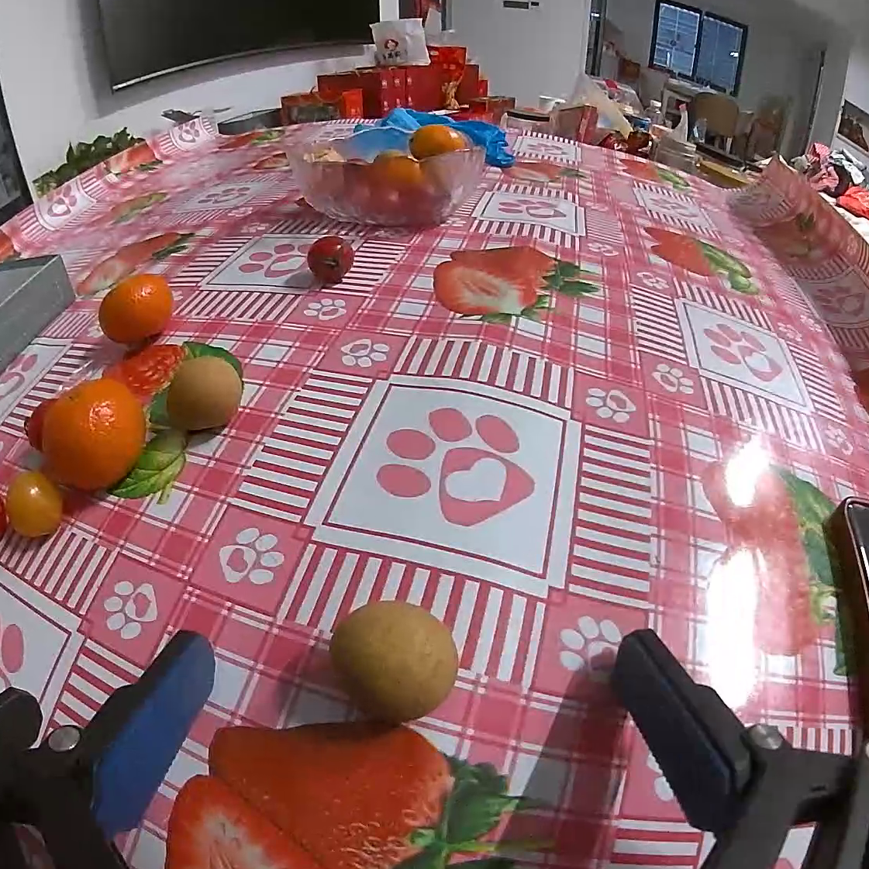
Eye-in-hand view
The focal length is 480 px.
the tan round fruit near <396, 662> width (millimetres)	24
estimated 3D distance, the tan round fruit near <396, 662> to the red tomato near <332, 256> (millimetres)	191
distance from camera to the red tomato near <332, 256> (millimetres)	203
